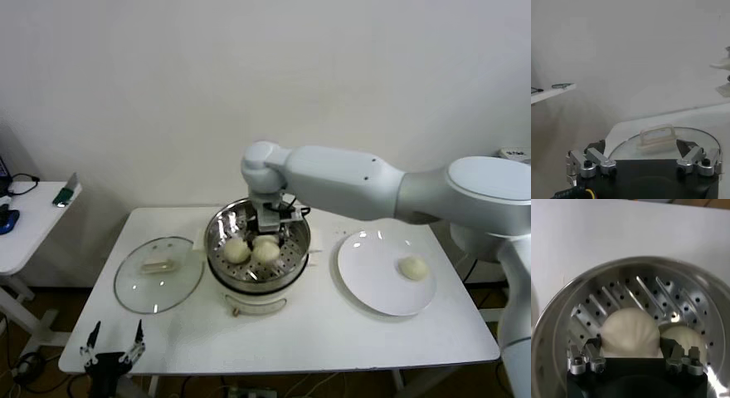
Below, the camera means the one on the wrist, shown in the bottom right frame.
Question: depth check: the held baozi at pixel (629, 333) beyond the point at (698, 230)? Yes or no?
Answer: No.

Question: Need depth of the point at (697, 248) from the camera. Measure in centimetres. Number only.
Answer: 41.8

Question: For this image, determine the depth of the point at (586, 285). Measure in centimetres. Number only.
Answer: 26.4

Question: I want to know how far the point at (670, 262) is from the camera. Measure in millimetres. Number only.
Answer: 205

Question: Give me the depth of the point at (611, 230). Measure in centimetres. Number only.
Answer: 40.2

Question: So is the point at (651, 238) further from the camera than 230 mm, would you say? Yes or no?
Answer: Yes.

